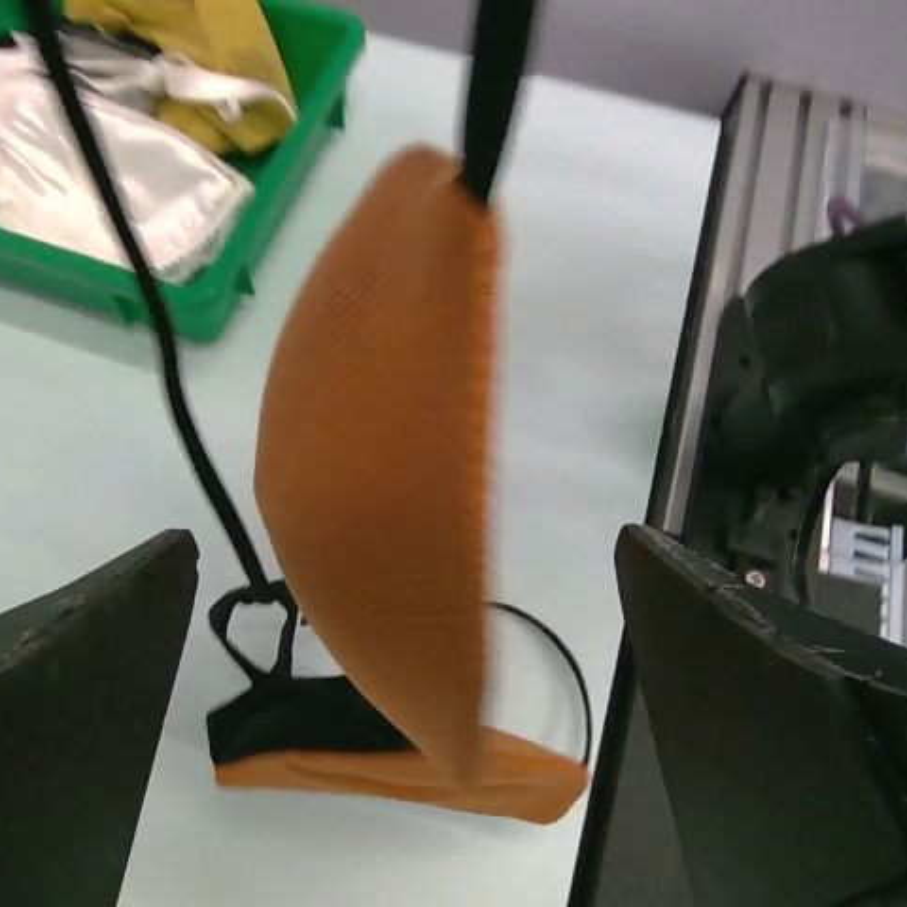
What's the approach distance from the fingertips to the thin black strap located at (x=252, y=565), in centimetres? Number only. 11
In the left-right direction, how far is the thin black strap located at (x=252, y=565) from the fingers, in centimetres? Number only. Count left as positive. 8
